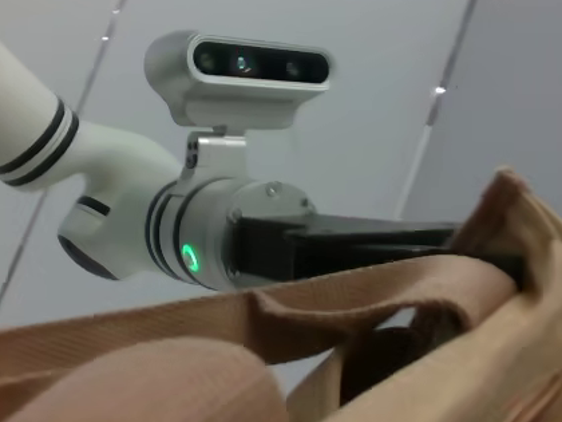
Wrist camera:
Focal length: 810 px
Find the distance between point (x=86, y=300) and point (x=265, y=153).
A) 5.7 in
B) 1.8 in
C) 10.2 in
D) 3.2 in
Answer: C) 10.2 in
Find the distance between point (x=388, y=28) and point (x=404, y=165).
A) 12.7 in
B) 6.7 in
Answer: B) 6.7 in
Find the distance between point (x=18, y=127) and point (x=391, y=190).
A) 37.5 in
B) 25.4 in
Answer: B) 25.4 in
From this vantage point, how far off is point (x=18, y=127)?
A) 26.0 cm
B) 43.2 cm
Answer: B) 43.2 cm
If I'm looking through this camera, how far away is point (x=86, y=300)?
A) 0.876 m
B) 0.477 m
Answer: A) 0.876 m
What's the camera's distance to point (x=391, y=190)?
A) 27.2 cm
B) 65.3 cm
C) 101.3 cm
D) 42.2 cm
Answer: C) 101.3 cm
